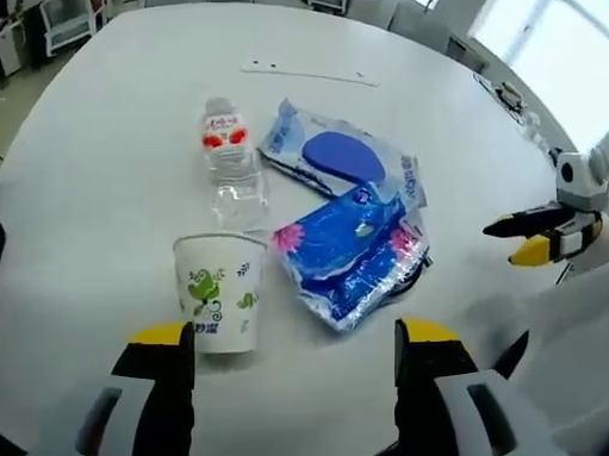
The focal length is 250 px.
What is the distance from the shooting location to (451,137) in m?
0.453

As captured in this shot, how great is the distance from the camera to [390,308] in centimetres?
24.1

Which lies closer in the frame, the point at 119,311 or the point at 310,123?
the point at 119,311

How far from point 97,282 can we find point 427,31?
1.849 m

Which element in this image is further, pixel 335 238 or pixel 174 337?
pixel 335 238

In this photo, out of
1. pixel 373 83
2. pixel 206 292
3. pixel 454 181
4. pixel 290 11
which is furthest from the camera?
pixel 290 11

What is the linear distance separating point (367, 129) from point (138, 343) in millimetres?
396

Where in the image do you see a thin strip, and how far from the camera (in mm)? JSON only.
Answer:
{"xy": [309, 75], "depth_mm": 413}

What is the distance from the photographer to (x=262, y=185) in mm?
270

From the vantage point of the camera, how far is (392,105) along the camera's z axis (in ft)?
1.440

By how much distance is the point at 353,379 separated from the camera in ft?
0.655

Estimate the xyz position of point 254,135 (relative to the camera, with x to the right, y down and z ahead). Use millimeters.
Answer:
(-64, -119, 303)

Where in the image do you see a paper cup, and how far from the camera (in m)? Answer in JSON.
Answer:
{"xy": [218, 305], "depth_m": 0.150}

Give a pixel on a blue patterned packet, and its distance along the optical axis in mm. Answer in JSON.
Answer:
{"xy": [349, 249], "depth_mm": 221}

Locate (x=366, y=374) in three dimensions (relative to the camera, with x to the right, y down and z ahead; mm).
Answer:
(59, 139, 204)

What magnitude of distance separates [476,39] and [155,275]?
3039 millimetres

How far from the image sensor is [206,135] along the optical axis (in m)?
0.217

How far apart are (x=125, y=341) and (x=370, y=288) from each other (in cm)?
22.2

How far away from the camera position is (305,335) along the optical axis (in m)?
0.210

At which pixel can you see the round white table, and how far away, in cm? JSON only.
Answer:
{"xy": [97, 144], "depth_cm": 23.4}

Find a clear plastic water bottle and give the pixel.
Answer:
[230, 162]

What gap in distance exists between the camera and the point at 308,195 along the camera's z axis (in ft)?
0.913
